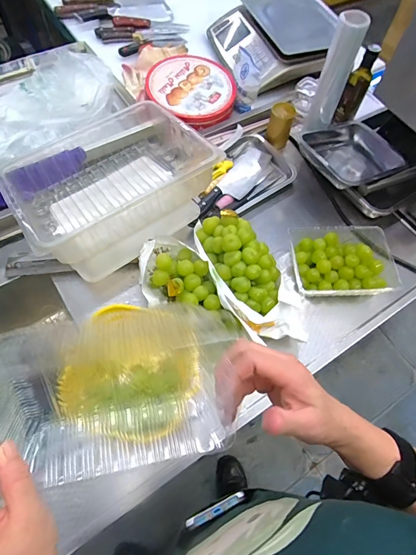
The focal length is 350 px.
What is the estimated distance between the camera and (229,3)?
1217mm

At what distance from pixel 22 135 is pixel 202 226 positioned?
1.545 ft

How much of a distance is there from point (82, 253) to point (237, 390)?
14.43 inches

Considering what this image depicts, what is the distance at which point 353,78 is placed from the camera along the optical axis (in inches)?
33.95

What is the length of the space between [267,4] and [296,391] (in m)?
1.206

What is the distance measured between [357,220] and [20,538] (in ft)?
2.708

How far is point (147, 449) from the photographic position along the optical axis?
0.330m

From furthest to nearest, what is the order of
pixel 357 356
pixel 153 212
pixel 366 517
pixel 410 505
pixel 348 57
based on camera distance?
pixel 357 356 → pixel 348 57 → pixel 153 212 → pixel 410 505 → pixel 366 517

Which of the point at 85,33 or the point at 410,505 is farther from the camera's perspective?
the point at 85,33

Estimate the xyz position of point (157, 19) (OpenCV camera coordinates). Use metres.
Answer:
(-0.170, -0.869, 1.178)

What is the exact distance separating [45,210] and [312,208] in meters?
0.631

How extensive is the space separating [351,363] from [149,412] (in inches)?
52.37

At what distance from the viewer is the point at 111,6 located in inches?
45.16

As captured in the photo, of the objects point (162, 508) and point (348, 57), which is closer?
point (348, 57)

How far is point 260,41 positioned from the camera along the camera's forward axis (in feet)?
3.327

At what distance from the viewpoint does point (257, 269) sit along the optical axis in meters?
0.612

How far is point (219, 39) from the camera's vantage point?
3.606 ft

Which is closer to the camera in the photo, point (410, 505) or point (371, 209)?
point (410, 505)

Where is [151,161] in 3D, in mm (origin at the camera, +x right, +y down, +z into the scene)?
(-120, -247, 744)

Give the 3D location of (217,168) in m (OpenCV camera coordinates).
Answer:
(0.024, -0.272, 0.876)

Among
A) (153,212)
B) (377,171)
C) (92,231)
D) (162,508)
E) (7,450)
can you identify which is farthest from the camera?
(162,508)

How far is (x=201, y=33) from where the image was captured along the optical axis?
3.729ft

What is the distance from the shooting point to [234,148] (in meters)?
0.912
